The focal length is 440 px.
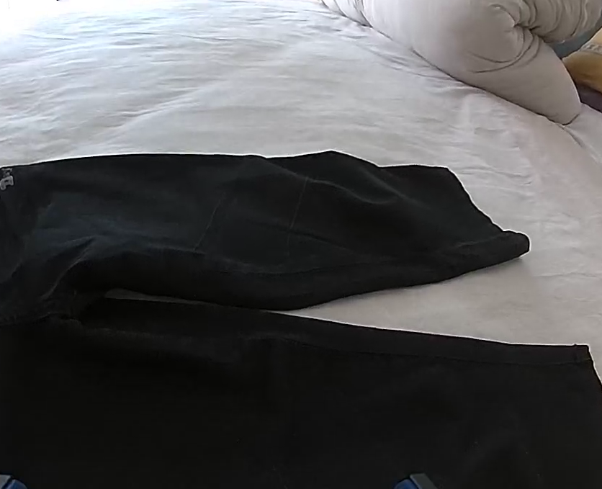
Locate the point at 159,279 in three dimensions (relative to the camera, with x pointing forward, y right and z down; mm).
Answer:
(320, -105, 25)

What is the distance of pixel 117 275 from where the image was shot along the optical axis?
31.1cm

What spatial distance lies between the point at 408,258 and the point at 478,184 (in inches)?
9.60

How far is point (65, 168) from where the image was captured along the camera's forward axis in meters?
0.43

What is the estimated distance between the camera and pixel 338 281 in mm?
378

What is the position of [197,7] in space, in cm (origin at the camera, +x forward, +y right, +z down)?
(119.4, -26.4, -73.7)

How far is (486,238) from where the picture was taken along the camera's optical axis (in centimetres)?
47.8

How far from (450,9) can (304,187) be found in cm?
74.6

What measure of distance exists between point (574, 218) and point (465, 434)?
0.48 metres

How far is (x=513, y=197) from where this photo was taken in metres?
0.58

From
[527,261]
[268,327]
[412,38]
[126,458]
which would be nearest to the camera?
[126,458]

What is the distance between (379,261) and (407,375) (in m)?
0.13

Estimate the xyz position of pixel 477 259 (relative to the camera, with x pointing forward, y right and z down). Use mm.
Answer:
(440, 185, 8)

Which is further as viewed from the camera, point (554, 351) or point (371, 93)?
point (371, 93)

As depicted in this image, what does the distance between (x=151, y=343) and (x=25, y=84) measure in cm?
62.4

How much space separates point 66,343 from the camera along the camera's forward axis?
0.884 ft

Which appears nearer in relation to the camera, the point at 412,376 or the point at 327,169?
the point at 412,376

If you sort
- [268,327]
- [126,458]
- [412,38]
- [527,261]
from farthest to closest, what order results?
[412,38] → [527,261] → [268,327] → [126,458]

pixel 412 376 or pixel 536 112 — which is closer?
pixel 412 376

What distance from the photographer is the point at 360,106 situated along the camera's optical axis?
2.343 ft

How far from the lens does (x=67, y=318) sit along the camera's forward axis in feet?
0.92

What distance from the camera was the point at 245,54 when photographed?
84.2 cm

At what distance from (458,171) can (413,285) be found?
27.3cm
